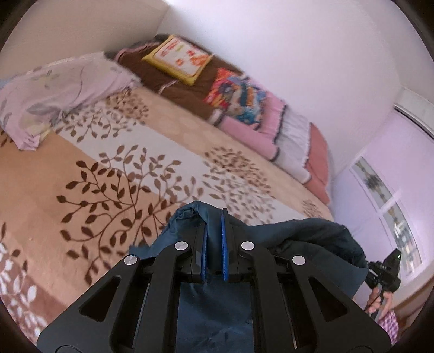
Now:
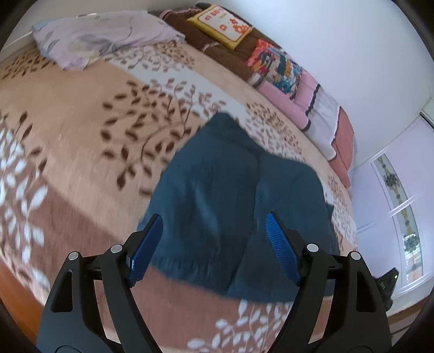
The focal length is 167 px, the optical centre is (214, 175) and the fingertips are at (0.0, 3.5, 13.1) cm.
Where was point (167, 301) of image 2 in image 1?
out of view
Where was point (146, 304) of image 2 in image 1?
out of view
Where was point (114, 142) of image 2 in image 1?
[74, 240]
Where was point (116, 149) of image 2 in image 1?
[77, 248]
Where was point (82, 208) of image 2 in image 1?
[65, 302]
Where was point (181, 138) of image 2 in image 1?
[133, 225]
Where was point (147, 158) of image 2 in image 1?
[104, 253]
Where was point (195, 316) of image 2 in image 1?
out of view
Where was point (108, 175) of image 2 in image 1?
[77, 274]
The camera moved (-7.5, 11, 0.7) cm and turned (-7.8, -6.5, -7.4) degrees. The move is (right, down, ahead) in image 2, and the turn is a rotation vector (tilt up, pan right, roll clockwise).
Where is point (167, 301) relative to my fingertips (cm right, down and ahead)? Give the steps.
Same point in image 1: out of view, so can't triangulate
Depth by eye ~ 16.6 cm
Right of the camera ~ -6.1 cm
Down from the camera ~ 16.7 cm
From the fingertips = (right, down, depth) - fingertips = (-6.1, 16.7, 16.6) - (0.0, 3.5, 13.1) = (-6.1, 13.2, 3.5) cm
Between the fingers? no
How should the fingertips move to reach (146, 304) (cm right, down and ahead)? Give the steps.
Same point in image 1: out of view, so can't triangulate
Depth by eye ~ 14.9 cm
Right of the camera ~ -8.5 cm
Down from the camera ~ 16.2 cm
From the fingertips = (right, down, depth) - fingertips = (-8.5, 16.2, 14.9) - (0.0, 3.5, 13.1) = (-8.5, 12.7, 1.8) cm
Between the fingers? no
